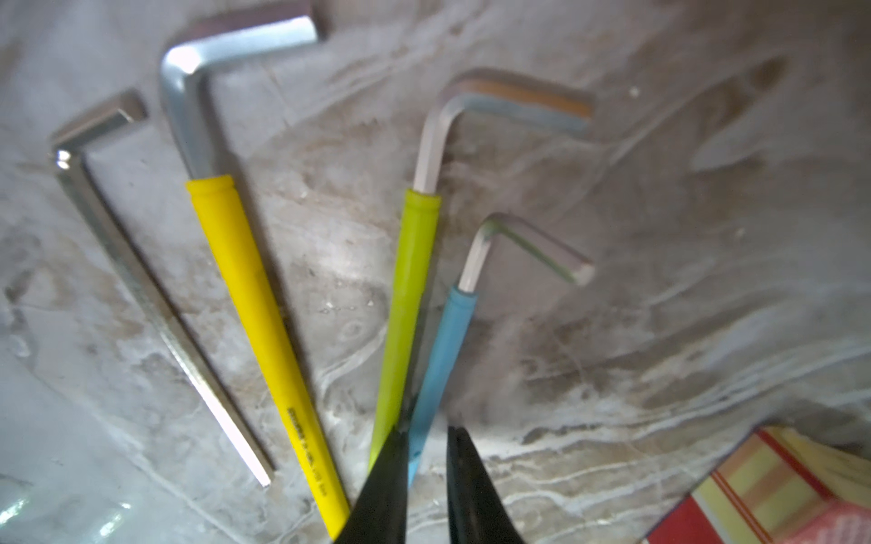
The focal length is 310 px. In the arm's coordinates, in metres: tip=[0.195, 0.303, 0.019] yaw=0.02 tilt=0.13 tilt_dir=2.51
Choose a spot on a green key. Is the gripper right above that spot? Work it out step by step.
Green key: at (407, 306)
Where the gripper would land: (432, 437)
Gap right in the image ≈ -0.006 m
Gap up in the image ≈ 0.045 m
Image right, in the arm's axes = (cos(yaw), sin(yaw)) = (cos(0.02), sin(0.02)) = (1.000, 0.020)
Image up, in the arm's axes = (-sin(yaw), cos(yaw)) = (-0.020, 1.000)
Move = gap right × image right + gap up × image up = -0.006 × (1.000, 0.020) + 0.045 × (-0.020, 1.000) = (-0.007, 0.045) m
New position = tip + move = (0.195, 0.303) + (-0.007, 0.045) = (0.188, 0.348) m
Length of the move = √((-0.007)² + 0.045²) = 0.046 m
Lined up (within 0.02 m)? 0.046 ≥ 0.02, so no
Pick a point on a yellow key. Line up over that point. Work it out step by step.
Yellow key: at (255, 302)
Where the gripper would land: (432, 437)
Gap right in the image ≈ -0.044 m
Gap up in the image ≈ 0.046 m
Image right, in the arm's axes = (cos(yaw), sin(yaw)) = (cos(0.02), sin(0.02)) = (1.000, 0.020)
Image up, in the arm's axes = (-sin(yaw), cos(yaw)) = (-0.020, 1.000)
Move = gap right × image right + gap up × image up = -0.044 × (1.000, 0.020) + 0.046 × (-0.020, 1.000) = (-0.045, 0.045) m
New position = tip + move = (0.195, 0.303) + (-0.045, 0.045) = (0.150, 0.348) m
Length of the move = √((-0.045)² + 0.045²) = 0.064 m
Lined up before moving (within 0.02 m)? 0.064 ≥ 0.02, so no
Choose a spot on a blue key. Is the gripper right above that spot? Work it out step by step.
Blue key: at (443, 347)
Where the gripper would land: (432, 437)
Gap right in the image ≈ 0.004 m
Gap up in the image ≈ 0.032 m
Image right, in the arm's axes = (cos(yaw), sin(yaw)) = (cos(0.02), sin(0.02)) = (1.000, 0.020)
Image up, in the arm's axes = (-sin(yaw), cos(yaw)) = (-0.020, 1.000)
Move = gap right × image right + gap up × image up = 0.004 × (1.000, 0.020) + 0.032 × (-0.020, 1.000) = (0.003, 0.032) m
New position = tip + move = (0.195, 0.303) + (0.003, 0.032) = (0.198, 0.335) m
Length of the move = √(0.003² + 0.032²) = 0.032 m
Lined up (within 0.02 m)? 0.032 ≥ 0.02, so no
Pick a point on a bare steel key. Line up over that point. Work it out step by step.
Bare steel key: at (141, 283)
Where the gripper would land: (432, 437)
Gap right in the image ≈ -0.079 m
Gap up in the image ≈ 0.048 m
Image right, in the arm's axes = (cos(yaw), sin(yaw)) = (cos(0.02), sin(0.02)) = (1.000, 0.020)
Image up, in the arm's axes = (-sin(yaw), cos(yaw)) = (-0.020, 1.000)
Move = gap right × image right + gap up × image up = -0.079 × (1.000, 0.020) + 0.048 × (-0.020, 1.000) = (-0.080, 0.046) m
New position = tip + move = (0.195, 0.303) + (-0.080, 0.046) = (0.115, 0.349) m
Length of the move = √((-0.080)² + 0.046²) = 0.092 m
Lined up before moving (within 0.02 m)? 0.092 ≥ 0.02, so no
